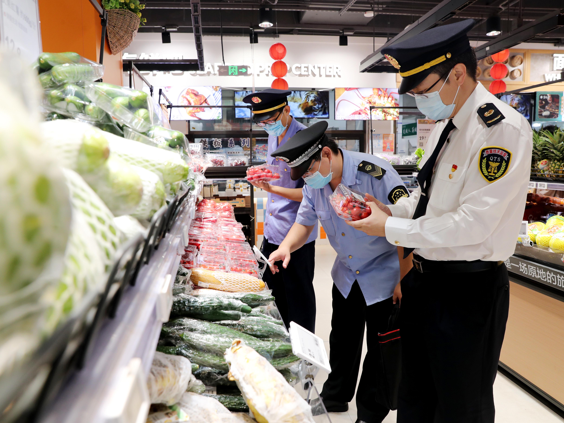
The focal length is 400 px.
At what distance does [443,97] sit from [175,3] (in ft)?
24.2

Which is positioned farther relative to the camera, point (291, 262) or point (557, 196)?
point (557, 196)

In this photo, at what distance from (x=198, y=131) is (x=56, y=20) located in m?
6.59

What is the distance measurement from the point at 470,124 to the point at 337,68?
27.2ft

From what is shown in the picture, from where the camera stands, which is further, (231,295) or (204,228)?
(204,228)

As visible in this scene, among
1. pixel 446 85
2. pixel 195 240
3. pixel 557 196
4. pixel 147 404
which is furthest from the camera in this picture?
pixel 557 196

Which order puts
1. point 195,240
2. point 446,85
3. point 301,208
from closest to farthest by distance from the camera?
point 446,85 → point 195,240 → point 301,208

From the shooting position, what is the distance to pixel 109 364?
37 cm

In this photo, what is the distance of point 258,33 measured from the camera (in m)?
9.15

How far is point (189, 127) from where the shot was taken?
8.60 meters

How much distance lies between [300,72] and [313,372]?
8866 mm

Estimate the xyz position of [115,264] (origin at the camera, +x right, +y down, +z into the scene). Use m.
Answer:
(-0.16, 0.05, 0.37)

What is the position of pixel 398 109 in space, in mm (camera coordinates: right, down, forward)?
(2616, -2300, 9194)

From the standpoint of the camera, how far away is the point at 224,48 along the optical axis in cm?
904

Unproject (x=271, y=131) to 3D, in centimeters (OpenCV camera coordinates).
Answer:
(-9, -63, 321)

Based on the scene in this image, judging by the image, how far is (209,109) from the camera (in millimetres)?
8360

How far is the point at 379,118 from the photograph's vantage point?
29.1 feet

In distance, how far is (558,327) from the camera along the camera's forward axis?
8.11 ft

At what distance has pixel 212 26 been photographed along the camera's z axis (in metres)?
8.64

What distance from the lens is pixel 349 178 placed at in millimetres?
2163

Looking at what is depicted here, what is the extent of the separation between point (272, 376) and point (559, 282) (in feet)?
7.44

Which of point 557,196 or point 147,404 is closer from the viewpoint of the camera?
point 147,404

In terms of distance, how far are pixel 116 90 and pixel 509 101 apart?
11.2 metres
